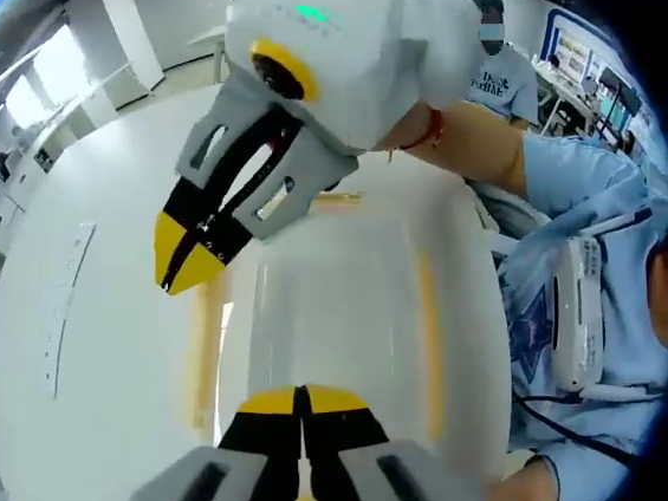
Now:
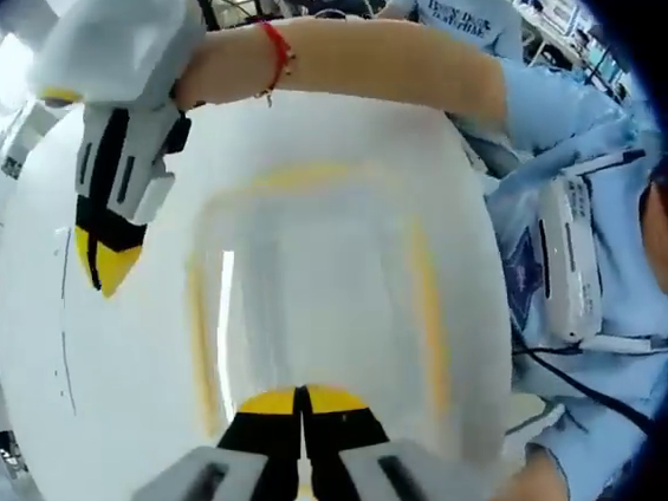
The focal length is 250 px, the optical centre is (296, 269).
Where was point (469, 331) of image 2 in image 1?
[472, 367]
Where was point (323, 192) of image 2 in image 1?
[346, 223]
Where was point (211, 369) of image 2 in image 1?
[209, 371]
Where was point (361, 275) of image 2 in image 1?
[372, 302]
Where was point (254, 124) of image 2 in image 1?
hidden
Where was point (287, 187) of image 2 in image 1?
[314, 215]
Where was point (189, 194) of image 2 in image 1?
hidden
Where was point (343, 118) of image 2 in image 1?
[372, 163]
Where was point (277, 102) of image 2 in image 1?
hidden
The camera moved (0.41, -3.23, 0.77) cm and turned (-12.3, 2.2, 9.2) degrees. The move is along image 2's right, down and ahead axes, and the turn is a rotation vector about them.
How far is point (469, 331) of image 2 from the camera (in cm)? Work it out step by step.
Same point in image 1: (472, 367)
Lens distortion: too large to triangulate
Depth by eye ≈ 18.3 cm
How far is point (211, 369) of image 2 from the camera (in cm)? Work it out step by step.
Same point in image 1: (209, 371)
Lens distortion: too large to triangulate
Depth by eye ≈ 20.5 cm
